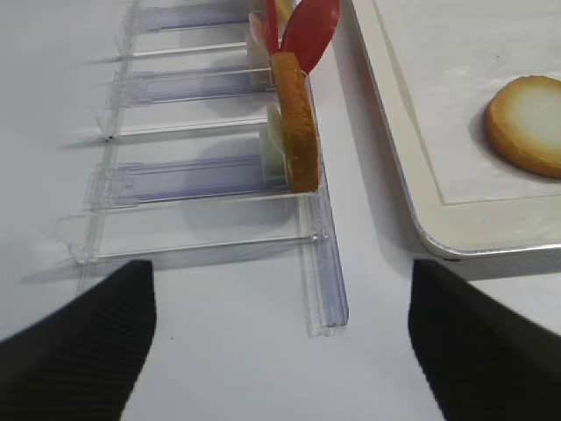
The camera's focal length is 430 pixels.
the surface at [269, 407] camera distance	0.282m
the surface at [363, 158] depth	0.387m
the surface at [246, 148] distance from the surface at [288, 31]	0.110m
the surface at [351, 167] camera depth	0.383m
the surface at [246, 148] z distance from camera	0.399m
